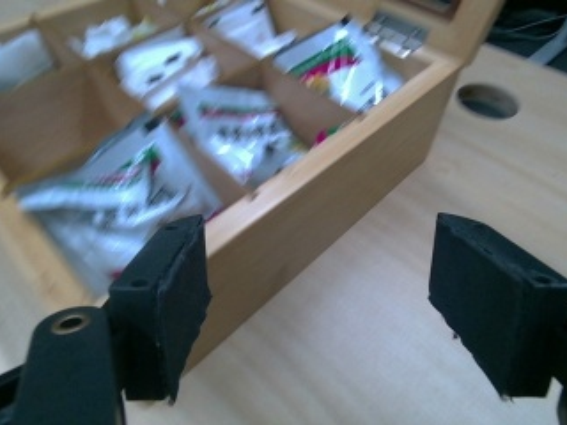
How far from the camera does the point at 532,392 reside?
7.1 centimetres

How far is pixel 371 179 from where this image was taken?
8.37 inches

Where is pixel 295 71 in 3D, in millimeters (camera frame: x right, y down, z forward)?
(7, -81, 222)

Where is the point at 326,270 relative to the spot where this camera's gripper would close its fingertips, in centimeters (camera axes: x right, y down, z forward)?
(1.5, 2.6, 10.5)

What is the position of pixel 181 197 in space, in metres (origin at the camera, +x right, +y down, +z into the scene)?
(-0.043, -0.006, 0.163)

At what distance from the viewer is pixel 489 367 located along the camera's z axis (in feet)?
0.249

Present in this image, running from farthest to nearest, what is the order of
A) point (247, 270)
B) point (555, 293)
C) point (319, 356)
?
point (319, 356)
point (247, 270)
point (555, 293)

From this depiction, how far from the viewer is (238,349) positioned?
18.9 centimetres

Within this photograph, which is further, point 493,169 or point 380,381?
point 493,169

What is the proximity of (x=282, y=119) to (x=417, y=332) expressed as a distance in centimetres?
13.6

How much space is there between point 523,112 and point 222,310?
284 millimetres

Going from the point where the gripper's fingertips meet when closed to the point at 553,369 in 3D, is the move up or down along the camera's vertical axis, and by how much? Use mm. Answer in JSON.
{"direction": "down", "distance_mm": 22}

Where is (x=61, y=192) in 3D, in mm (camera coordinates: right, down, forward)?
(-88, -8, 153)

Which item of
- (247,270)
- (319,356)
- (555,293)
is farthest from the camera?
(319,356)

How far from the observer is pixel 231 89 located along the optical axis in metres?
0.207

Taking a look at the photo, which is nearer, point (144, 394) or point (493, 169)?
point (144, 394)

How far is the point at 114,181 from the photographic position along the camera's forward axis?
0.166 m

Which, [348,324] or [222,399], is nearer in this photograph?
[222,399]

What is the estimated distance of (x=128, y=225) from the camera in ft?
0.520

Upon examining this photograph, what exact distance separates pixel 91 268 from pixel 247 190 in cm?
7.0

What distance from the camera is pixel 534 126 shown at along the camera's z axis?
294 mm

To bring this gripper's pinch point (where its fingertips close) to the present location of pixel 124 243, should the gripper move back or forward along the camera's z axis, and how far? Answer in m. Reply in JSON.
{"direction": "forward", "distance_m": 0.046}

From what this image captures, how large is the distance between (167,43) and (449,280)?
221 millimetres

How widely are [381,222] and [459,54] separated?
0.105 meters

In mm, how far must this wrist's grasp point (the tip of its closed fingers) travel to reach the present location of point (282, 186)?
48

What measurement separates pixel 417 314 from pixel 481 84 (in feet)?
0.761

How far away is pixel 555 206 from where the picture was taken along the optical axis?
24.5 cm
